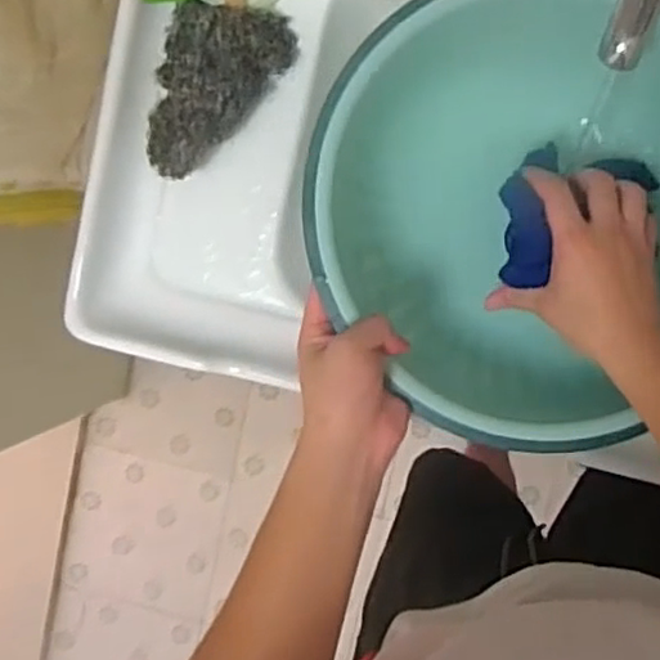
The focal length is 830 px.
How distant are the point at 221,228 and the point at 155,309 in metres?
0.09

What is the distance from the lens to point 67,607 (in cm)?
165.7

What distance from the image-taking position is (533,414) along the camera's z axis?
2.049 feet

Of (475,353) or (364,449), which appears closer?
(364,449)

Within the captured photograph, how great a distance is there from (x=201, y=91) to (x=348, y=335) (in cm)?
25.3

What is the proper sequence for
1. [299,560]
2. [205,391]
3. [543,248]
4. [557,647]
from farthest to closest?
[205,391]
[543,248]
[299,560]
[557,647]

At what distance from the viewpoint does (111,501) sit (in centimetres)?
163.9

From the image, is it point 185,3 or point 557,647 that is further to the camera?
point 185,3

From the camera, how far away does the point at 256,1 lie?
684 mm

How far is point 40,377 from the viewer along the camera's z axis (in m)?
1.10

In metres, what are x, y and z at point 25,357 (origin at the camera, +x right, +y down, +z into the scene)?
(-0.366, 0.031, 1.079)

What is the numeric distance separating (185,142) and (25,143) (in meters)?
0.28

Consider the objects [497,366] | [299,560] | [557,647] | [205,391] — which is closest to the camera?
[557,647]

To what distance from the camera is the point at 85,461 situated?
1.63 m

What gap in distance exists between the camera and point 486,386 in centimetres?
64.8

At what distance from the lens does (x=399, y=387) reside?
0.58m

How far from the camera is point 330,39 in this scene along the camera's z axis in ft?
2.27

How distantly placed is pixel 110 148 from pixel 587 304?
1.340 ft

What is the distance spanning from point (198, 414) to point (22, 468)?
0.33m

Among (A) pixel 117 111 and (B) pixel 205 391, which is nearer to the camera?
(A) pixel 117 111

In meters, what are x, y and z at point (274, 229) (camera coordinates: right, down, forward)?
(-0.044, -0.086, 0.712)

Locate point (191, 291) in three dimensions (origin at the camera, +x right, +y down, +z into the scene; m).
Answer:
(-0.116, -0.034, 0.733)

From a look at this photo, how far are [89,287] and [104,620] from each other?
3.640ft
